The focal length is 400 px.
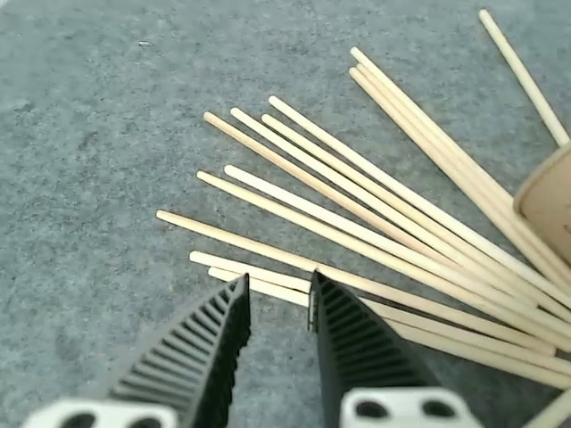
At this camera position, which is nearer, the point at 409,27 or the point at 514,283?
the point at 514,283

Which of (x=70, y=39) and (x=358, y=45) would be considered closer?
(x=358, y=45)

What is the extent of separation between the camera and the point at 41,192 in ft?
0.799

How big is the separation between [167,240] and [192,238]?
14 millimetres

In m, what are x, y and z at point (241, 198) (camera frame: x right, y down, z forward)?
(-0.024, -0.009, 0.219)

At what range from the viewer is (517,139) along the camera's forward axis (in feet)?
0.698

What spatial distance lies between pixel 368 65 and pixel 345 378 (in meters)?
0.217

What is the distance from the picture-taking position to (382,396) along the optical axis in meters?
0.074

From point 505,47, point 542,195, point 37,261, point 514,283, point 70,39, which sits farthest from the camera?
point 70,39

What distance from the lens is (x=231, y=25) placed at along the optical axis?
306 millimetres

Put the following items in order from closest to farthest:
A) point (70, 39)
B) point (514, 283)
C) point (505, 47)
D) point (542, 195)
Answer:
point (542, 195) → point (514, 283) → point (505, 47) → point (70, 39)

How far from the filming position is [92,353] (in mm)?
185

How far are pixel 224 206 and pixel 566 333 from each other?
0.536 ft

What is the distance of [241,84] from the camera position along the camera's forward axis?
0.882 feet

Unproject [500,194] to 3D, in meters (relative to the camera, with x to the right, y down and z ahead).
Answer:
(0.103, -0.009, 0.194)

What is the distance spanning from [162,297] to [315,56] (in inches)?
7.22

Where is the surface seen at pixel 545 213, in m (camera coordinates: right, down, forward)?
(0.098, 0.000, 0.152)

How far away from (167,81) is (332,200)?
156 mm

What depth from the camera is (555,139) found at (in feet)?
0.680

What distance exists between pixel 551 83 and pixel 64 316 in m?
0.290

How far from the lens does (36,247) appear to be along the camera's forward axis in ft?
0.729

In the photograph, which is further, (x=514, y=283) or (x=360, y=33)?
(x=360, y=33)

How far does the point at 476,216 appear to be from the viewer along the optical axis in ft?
0.633
